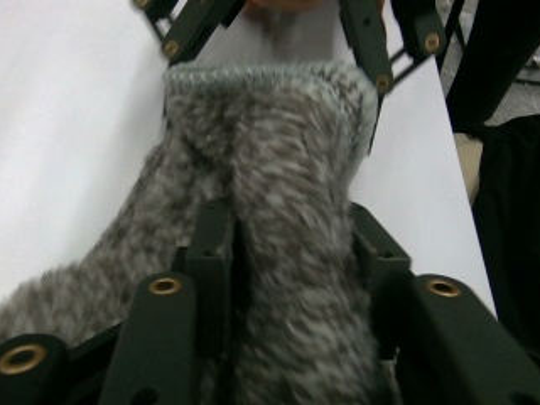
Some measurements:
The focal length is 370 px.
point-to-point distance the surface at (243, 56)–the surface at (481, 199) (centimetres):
20.7
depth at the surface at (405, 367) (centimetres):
7.1
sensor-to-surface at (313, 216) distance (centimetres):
7.9
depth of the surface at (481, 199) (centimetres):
28.6
